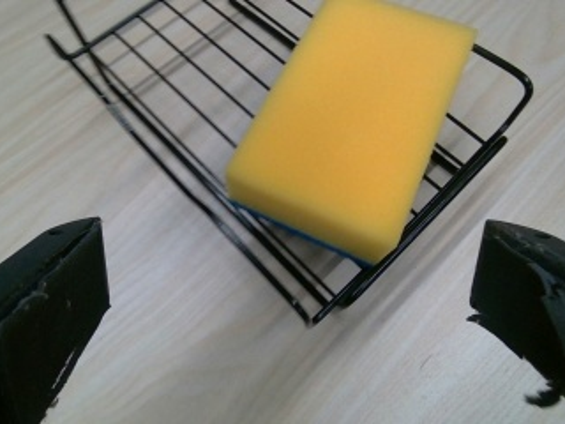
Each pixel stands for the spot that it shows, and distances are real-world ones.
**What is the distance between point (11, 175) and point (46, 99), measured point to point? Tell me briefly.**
Roughly 5.6 cm.

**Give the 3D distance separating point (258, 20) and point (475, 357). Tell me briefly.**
Around 23.7 cm, point to point.

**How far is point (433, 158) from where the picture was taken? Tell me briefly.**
Approximately 22.2 cm.

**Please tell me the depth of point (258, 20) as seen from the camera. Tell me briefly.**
Roughly 25.8 cm.

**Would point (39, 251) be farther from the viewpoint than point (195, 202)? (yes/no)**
no

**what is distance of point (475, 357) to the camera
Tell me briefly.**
It's 18.6 cm away.

